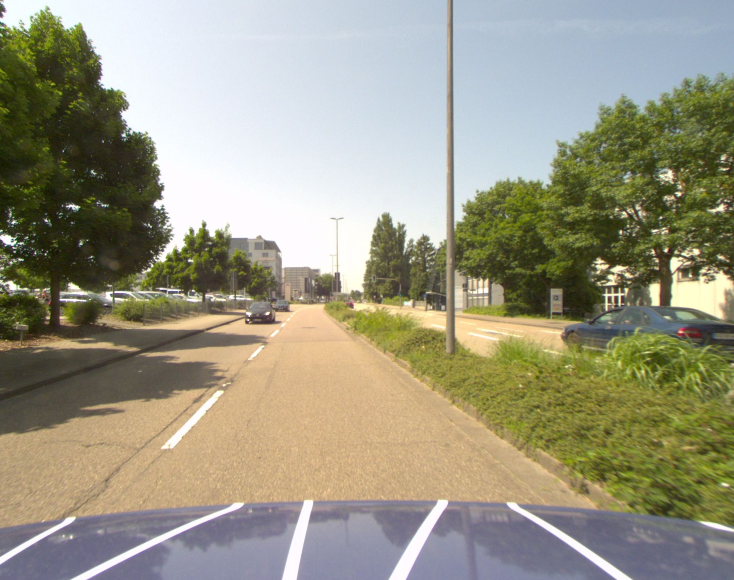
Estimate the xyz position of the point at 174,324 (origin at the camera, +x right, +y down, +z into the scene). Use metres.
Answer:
(-10.98, 1.94, 20.86)

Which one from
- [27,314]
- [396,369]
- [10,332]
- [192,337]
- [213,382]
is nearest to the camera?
[213,382]

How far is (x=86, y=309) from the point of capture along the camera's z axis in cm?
1533

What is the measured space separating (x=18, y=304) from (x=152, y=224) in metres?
5.96

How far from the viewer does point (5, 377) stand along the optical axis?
7.18 meters

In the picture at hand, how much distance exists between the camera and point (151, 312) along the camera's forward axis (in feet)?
69.6

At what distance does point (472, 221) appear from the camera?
4967cm

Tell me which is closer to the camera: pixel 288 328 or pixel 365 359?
pixel 365 359

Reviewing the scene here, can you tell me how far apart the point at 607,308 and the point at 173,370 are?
4726 centimetres

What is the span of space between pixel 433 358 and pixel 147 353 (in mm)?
8616

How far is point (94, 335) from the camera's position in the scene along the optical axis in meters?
14.1

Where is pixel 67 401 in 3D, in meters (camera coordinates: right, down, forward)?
(-5.21, 1.93, 6.10)

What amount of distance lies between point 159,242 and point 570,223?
76.1 ft

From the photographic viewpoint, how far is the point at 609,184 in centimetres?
2441

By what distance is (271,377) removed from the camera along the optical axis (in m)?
8.34

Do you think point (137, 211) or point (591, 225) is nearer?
point (137, 211)

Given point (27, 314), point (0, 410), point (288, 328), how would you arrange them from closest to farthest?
point (0, 410)
point (27, 314)
point (288, 328)

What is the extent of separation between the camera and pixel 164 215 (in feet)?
44.7

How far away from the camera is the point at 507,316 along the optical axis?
37687mm

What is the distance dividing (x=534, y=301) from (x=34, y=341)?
1562 inches

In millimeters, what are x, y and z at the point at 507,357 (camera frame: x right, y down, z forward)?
(2098, 1063, 6577)

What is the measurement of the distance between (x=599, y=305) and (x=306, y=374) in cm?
4637

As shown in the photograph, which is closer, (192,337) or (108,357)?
(108,357)
